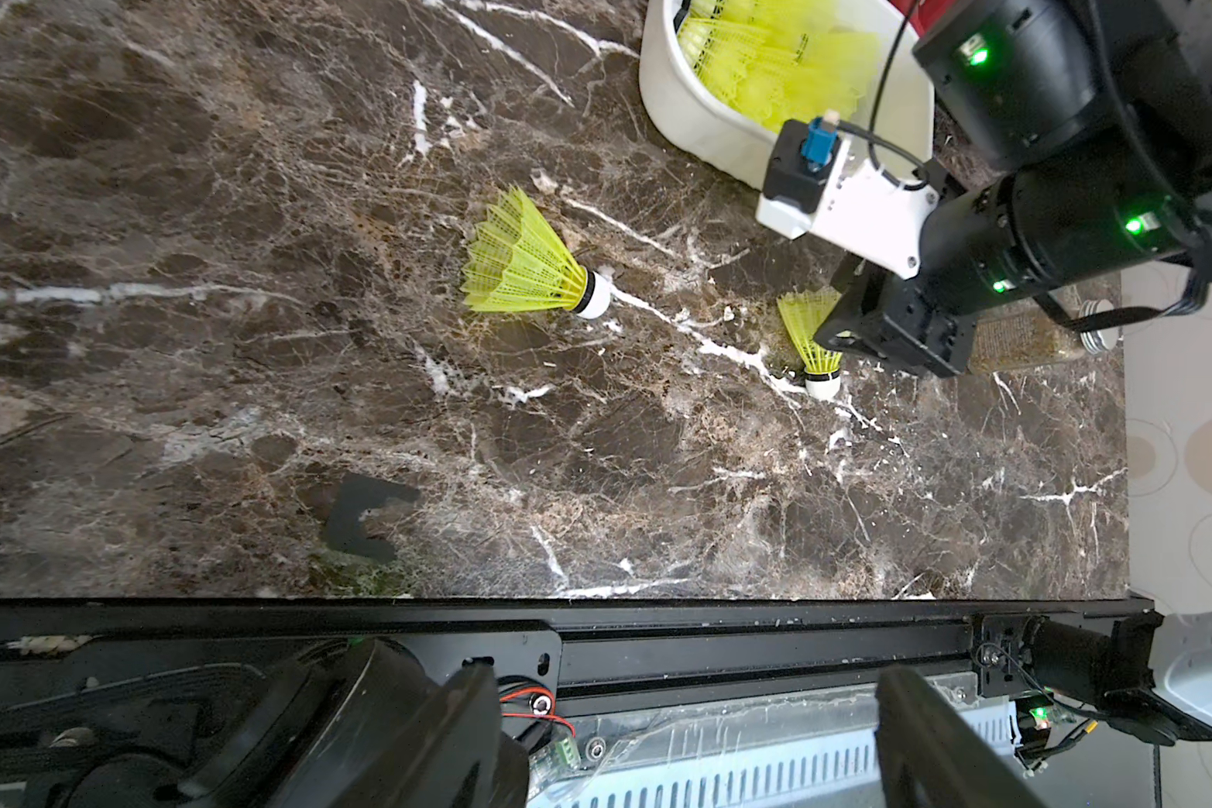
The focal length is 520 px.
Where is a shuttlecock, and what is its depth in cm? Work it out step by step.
Pixel: (523, 273)
Edge pixels: (492, 311), (563, 243)
Size in the image = √((563 − 492)² + (311 − 243)²) = 98 px
True size ≈ 5.1 cm
Distance = focal length × true size ÷ size in the image = 520 × 5.1 ÷ 98 = 27.1 cm
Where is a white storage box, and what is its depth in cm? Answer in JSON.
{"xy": [694, 118], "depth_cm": 33.1}
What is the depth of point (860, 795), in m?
0.406
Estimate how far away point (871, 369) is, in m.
0.460
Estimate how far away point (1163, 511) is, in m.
0.711
